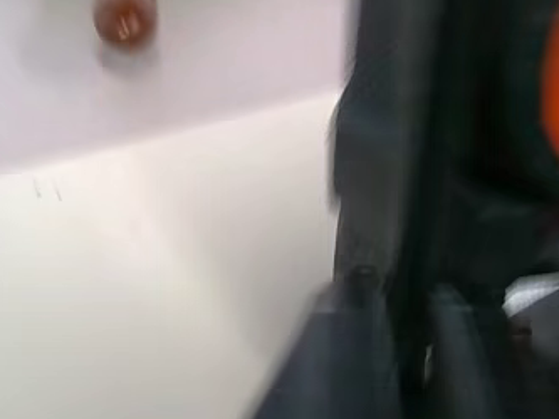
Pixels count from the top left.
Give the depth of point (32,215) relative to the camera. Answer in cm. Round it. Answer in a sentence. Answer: That's 26 cm.
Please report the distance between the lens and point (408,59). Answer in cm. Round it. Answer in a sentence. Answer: It's roughly 7 cm from the lens.
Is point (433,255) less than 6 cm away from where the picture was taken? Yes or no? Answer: No.
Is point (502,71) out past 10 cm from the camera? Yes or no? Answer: No.
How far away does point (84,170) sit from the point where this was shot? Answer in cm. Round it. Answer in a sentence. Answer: Its depth is about 29 cm.
